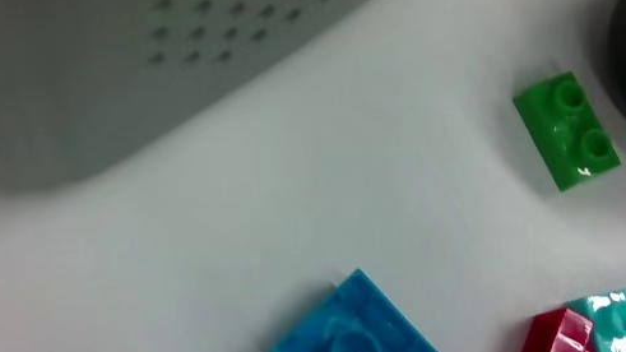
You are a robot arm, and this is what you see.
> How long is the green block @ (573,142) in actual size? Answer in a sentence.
I'd put the green block @ (573,142) at 31mm.
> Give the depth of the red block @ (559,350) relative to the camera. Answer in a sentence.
It's about 207mm away.
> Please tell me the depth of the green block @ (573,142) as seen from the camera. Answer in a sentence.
The camera is 226mm from the green block @ (573,142).
